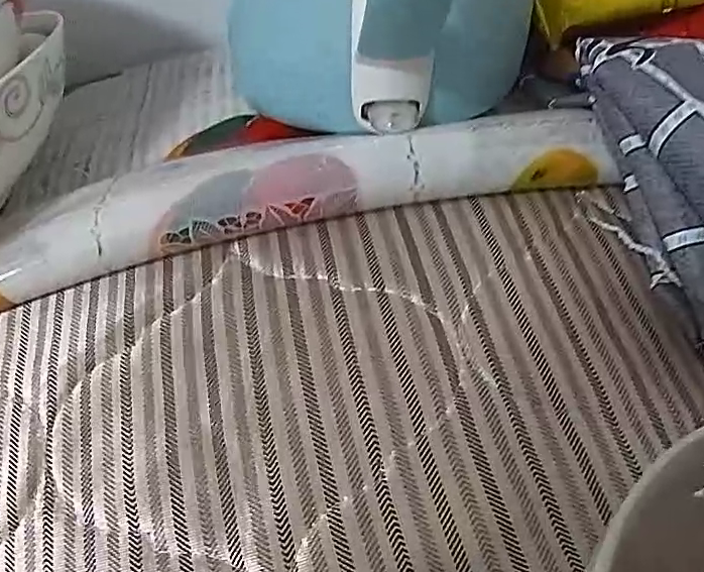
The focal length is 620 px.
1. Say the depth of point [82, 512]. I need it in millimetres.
177
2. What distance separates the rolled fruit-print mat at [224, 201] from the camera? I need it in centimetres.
23.1
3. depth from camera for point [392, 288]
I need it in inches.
9.0
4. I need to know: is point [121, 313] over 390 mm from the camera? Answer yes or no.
no
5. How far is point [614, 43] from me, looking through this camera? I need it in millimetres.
230
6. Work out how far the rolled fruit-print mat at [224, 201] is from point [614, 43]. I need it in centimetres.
16.4
